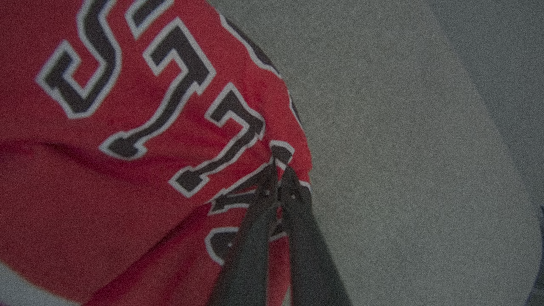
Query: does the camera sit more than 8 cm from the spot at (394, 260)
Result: yes
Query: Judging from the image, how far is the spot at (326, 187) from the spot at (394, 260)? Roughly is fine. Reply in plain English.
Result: Between the spot at (326, 187) and the spot at (394, 260), the distance is 9 cm.
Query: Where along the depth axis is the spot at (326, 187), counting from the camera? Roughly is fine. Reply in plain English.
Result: Relative to the camera, the spot at (326, 187) sits at a depth of 14 cm.
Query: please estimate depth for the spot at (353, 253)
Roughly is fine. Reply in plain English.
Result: The spot at (353, 253) lies at roughly 15 cm from the camera.
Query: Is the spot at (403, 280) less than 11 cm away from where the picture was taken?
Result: no
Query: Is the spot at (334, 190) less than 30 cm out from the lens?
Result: yes
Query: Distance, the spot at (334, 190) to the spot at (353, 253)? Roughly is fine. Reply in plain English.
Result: As the crow flies, the spot at (334, 190) to the spot at (353, 253) is 5 cm.
